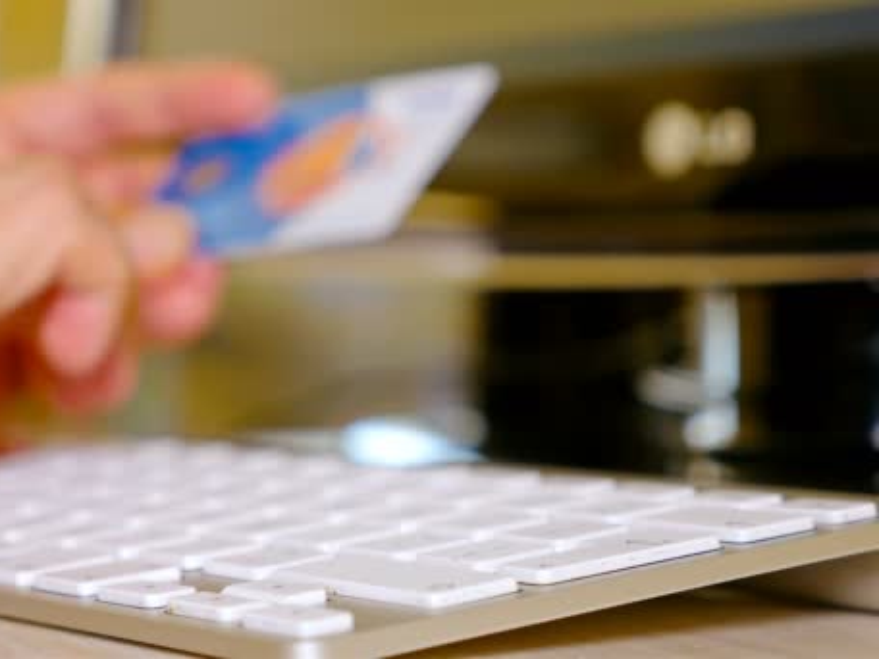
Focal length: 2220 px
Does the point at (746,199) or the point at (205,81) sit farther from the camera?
the point at (205,81)
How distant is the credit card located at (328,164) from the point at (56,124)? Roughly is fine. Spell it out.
four inches
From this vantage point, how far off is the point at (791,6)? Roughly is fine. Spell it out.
eighteen inches
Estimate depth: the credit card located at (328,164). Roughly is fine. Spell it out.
twenty-one inches
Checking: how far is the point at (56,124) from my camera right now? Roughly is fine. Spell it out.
twenty-three inches
